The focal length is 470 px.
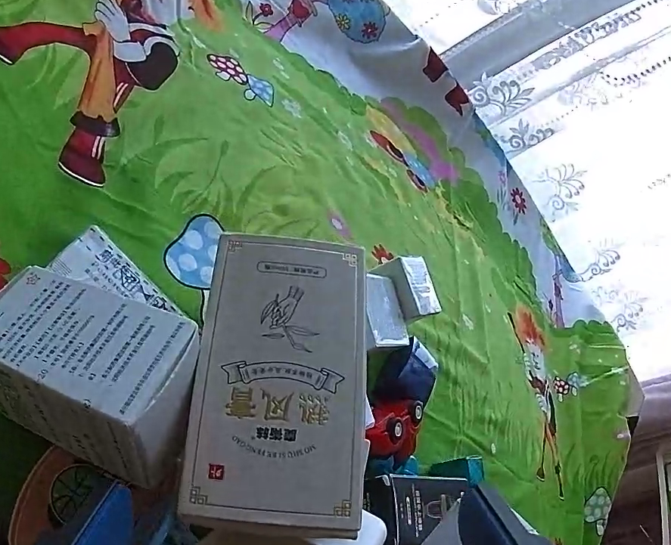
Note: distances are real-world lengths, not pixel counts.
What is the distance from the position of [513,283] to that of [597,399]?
22.5cm

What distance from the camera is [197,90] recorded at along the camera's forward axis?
0.293 m

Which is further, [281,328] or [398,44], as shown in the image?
[398,44]

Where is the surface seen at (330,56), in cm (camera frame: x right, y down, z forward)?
(-0.1, -25.0, 49.7)

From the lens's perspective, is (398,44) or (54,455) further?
(398,44)

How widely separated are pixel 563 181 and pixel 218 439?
2.654 feet

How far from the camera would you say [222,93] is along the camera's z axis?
1.019 ft

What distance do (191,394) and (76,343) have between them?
0.037 metres

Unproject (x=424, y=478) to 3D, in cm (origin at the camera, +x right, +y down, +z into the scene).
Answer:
(5.0, 11.0, 23.2)

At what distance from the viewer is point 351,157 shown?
16.12 inches

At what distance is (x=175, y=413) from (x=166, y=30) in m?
0.291

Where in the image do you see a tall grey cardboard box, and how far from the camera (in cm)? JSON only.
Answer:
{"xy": [275, 385], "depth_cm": 13.2}

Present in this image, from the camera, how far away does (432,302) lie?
304mm

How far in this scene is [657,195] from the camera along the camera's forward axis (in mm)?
727

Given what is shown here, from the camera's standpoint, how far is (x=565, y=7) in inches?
22.62

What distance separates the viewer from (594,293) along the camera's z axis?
93.0 cm

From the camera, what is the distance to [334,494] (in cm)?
11.7
